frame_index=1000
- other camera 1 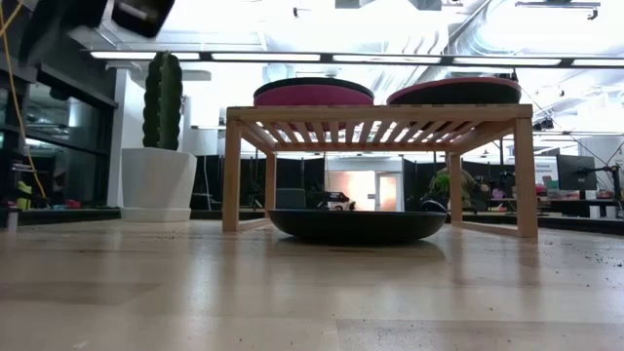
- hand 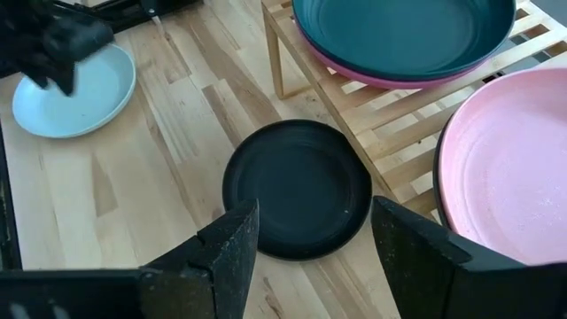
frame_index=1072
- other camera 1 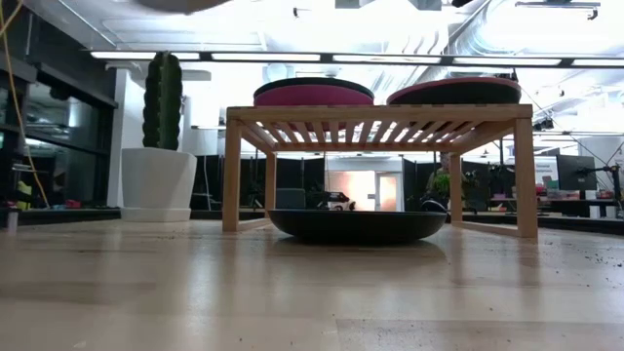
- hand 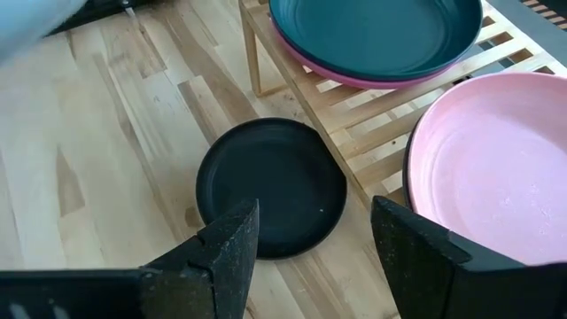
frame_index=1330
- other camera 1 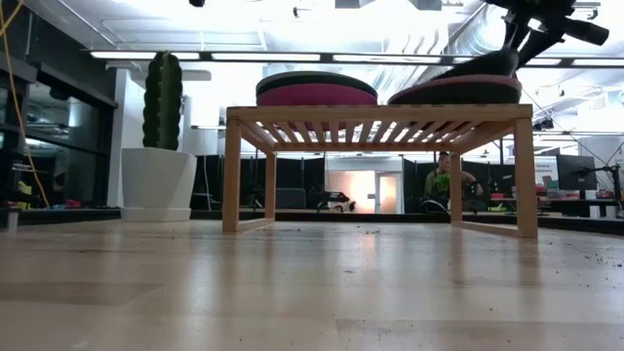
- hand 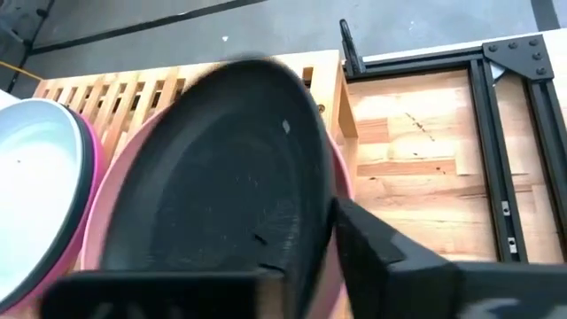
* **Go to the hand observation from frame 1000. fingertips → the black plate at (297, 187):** 29.5 cm.
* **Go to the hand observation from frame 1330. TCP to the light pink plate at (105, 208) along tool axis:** 10.0 cm.
